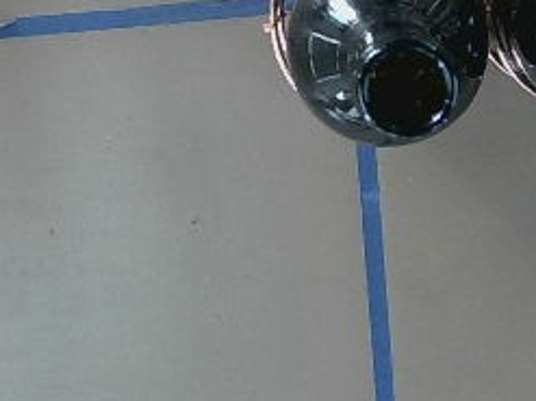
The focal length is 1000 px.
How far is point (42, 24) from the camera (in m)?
0.514
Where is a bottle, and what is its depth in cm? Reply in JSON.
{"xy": [391, 59], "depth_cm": 25.4}
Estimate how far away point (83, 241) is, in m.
0.528
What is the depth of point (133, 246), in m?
0.527
